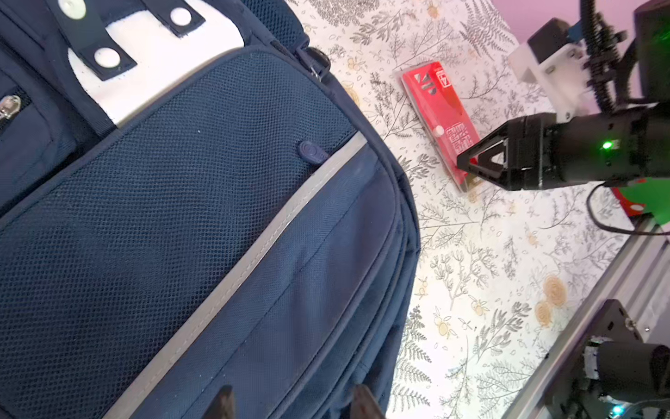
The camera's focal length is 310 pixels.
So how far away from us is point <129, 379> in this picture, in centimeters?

13.5

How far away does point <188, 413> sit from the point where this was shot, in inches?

5.6

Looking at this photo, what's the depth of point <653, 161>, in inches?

10.8

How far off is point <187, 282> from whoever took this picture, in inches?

6.1

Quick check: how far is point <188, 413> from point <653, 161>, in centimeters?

36.4

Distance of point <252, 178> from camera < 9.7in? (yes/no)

yes

